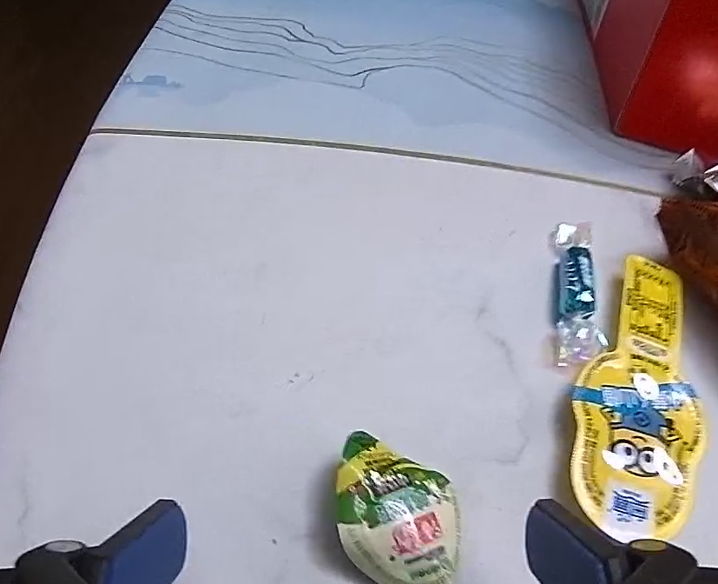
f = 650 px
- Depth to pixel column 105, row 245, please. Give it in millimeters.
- around 243 millimeters
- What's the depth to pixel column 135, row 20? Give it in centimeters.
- around 172.2 centimeters
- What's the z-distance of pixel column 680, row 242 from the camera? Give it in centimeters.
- around 24.4 centimeters
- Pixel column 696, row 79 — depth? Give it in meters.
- around 0.281 meters
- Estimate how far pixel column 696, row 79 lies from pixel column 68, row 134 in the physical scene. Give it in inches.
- around 55.7 inches
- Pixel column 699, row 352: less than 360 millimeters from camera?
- yes
